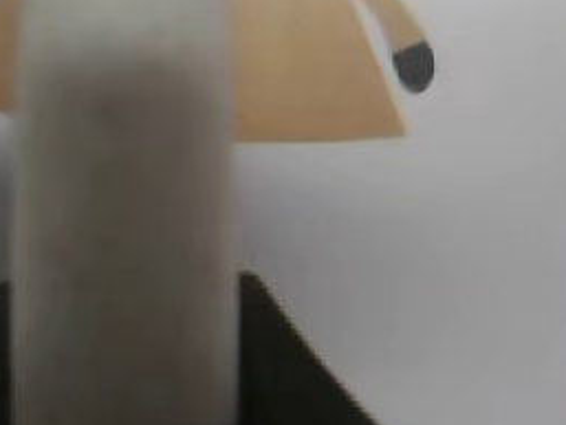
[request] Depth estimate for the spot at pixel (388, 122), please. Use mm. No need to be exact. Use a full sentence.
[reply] Measured from the camera, the spot at pixel (388, 122) is 142 mm away.
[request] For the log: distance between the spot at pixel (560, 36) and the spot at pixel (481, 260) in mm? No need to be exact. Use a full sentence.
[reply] The distance separating the spot at pixel (560, 36) and the spot at pixel (481, 260) is roughly 30 mm.
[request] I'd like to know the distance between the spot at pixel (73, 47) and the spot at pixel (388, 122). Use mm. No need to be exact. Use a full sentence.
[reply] The segment joining the spot at pixel (73, 47) and the spot at pixel (388, 122) has a length of 71 mm.
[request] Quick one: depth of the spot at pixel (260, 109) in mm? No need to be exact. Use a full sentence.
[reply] The distance between the lens and the spot at pixel (260, 109) is 141 mm.
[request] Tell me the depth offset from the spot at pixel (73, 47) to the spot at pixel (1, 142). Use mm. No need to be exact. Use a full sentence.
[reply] Depth-wise, the spot at pixel (1, 142) exceeds the spot at pixel (73, 47) by 64 mm.
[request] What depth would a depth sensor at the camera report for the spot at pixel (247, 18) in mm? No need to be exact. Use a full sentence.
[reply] Along the camera's viewing axis, the spot at pixel (247, 18) is 138 mm out.
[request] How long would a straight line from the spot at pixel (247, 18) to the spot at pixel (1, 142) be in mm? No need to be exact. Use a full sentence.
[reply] The 3D distance between the spot at pixel (247, 18) and the spot at pixel (1, 142) comes to 36 mm.
